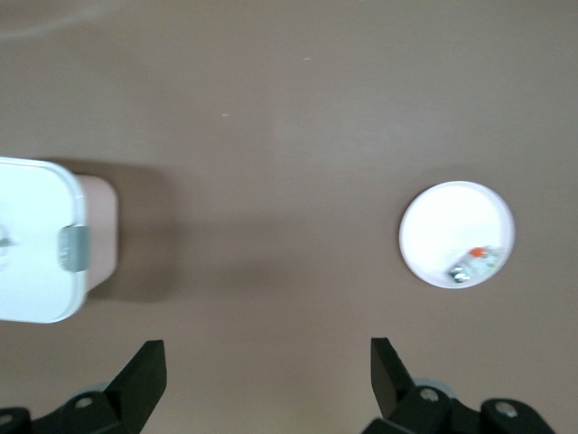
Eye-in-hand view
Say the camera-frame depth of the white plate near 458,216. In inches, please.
about 23.5 in
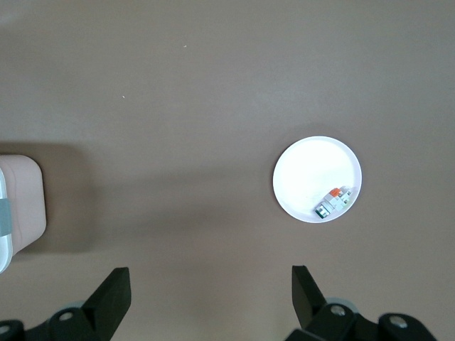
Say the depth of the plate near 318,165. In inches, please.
about 23.0 in
